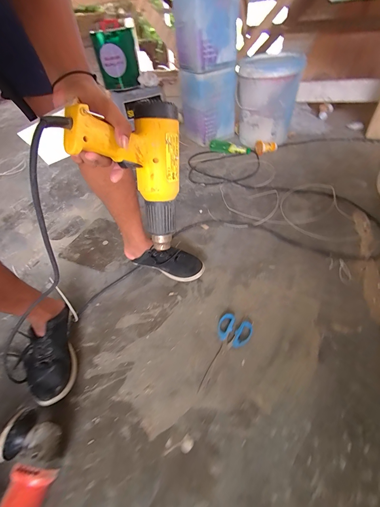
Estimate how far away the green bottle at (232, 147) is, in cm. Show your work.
Edges: (208, 145), (251, 150)
True size across the line of sight ≈ 23.0 cm
Size in pixels = √((251 - 208)² + (150 - 145)²) = 43 px
Focal length ≈ 240 px
Distance = focal length · true size / size in pixels = 240 · 23.0 / 43 = 128.4 cm
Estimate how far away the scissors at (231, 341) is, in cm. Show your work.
Edges: (223, 314), (199, 390)
True size across the line of sight ≈ 19.4 cm
Size in pixels = √((223 - 199)² + (390 - 314)²) = 80 px
Distance = focal length · true size / size in pixels = 240 · 19.4 / 80 = 58.2 cm
